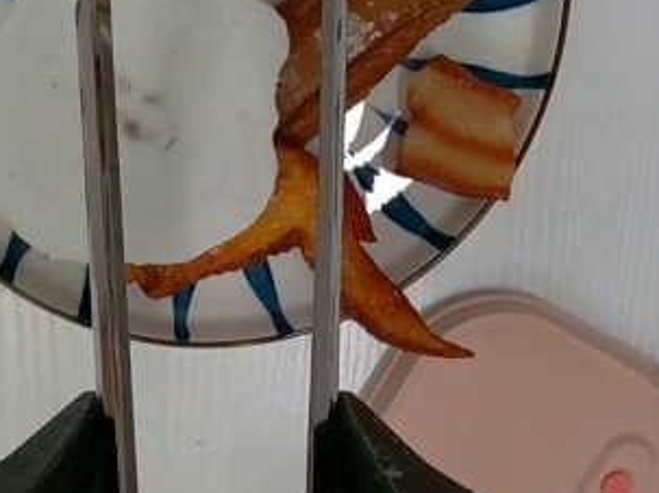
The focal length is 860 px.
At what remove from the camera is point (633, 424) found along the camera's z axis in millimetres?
303

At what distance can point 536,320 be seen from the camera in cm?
28.6

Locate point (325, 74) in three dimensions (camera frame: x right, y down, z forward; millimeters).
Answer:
(-2, -48, 241)

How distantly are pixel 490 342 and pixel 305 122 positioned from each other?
3.82 inches

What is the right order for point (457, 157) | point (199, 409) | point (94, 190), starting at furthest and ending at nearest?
point (199, 409), point (457, 157), point (94, 190)

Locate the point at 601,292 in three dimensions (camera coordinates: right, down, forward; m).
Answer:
(0.090, 0.016, 0.295)

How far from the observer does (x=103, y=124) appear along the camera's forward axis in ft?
0.746

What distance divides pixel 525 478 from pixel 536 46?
145mm

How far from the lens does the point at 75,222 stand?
229mm

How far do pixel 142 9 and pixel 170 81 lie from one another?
2.1 centimetres

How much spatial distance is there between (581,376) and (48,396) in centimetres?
17.7

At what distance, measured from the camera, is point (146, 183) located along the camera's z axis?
0.228 metres

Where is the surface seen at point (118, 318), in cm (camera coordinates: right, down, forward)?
(-6.3, 2.2, 25.0)

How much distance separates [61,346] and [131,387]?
0.085 ft

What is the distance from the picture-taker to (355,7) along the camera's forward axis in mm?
238

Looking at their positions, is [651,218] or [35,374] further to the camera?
[651,218]

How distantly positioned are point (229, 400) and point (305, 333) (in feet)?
0.111

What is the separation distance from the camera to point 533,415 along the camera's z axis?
0.294m

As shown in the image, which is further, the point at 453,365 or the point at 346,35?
the point at 453,365

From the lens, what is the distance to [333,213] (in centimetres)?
24.1

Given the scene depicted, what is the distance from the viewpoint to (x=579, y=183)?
0.938 feet

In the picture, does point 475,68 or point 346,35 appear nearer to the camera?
point 346,35

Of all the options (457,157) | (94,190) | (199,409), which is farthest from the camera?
(199,409)
